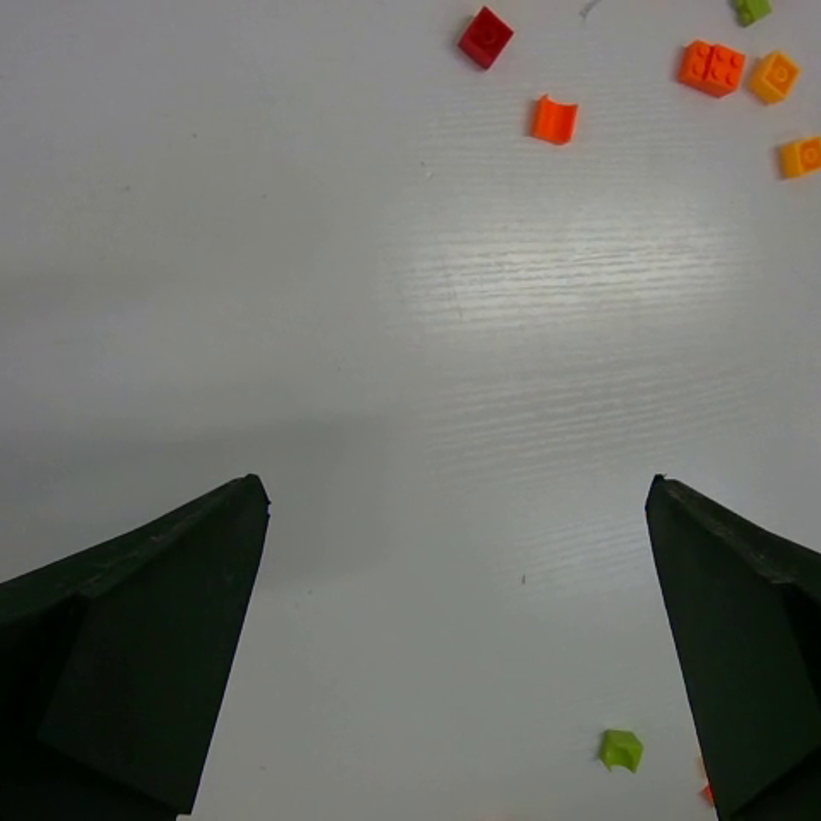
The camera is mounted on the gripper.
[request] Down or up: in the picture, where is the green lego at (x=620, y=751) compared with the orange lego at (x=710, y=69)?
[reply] down
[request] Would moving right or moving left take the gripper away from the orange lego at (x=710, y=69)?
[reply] left
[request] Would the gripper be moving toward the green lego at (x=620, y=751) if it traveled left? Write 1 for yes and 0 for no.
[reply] 0
